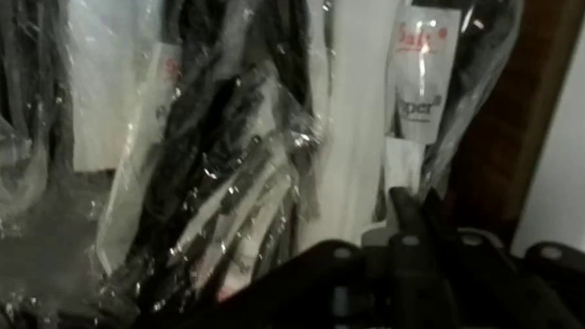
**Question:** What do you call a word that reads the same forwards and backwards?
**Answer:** A palindrome

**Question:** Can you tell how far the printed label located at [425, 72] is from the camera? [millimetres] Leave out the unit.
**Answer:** 150

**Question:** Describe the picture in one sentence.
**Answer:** A blurry close-up of dark and pale items in shiny clear plastic packaging, with black gripper parts along the bottom edge.

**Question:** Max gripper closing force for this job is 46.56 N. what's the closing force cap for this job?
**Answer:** 46.56 N

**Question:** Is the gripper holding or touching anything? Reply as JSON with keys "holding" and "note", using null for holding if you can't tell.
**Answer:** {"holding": null, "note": "black gripper parts are right by the plastic-wrapped items, but contact isn't clear"}

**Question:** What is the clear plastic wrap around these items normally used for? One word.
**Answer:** Packaging

